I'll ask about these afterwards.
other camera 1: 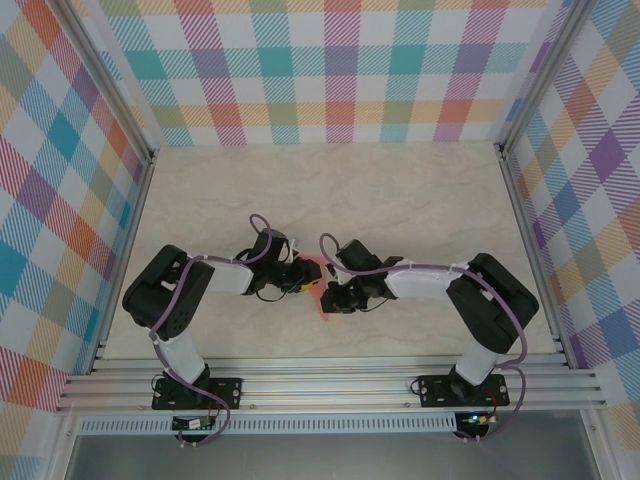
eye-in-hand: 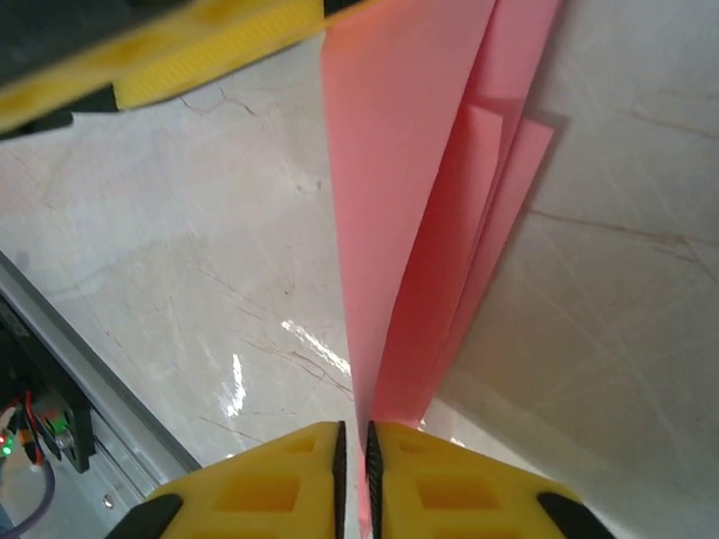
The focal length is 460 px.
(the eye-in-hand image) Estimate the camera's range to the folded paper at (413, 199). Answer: Around 3.6 inches.
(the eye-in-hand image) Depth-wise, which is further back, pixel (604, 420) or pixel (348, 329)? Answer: pixel (348, 329)
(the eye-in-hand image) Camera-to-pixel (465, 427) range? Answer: I'd estimate 4.0 inches.
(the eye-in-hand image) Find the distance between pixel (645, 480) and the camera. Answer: I'd say 3.2 inches.
